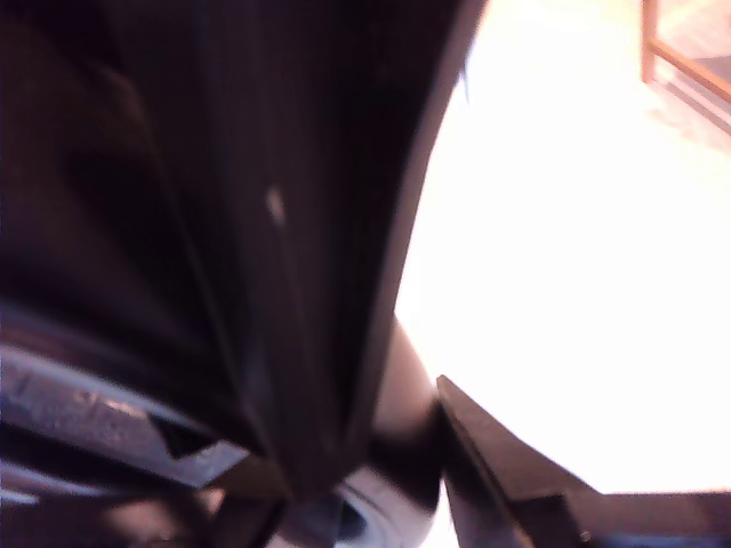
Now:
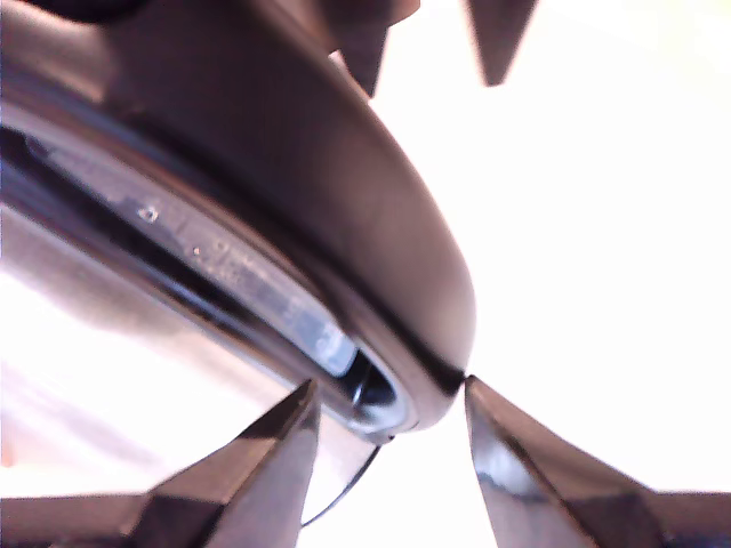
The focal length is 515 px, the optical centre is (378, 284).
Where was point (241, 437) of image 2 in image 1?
on the gripper
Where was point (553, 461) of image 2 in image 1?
on the gripper
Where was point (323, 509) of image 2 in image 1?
out of view
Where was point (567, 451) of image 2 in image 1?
on the gripper
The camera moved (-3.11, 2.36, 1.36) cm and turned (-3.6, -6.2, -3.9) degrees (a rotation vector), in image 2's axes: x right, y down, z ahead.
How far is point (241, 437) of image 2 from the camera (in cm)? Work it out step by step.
Same point in image 1: it moves with the camera, so can't triangulate
Estimated depth ≈ 9.9 cm
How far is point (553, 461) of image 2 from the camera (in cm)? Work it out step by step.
Same point in image 1: it moves with the camera, so can't triangulate
Estimated depth ≈ 8.8 cm
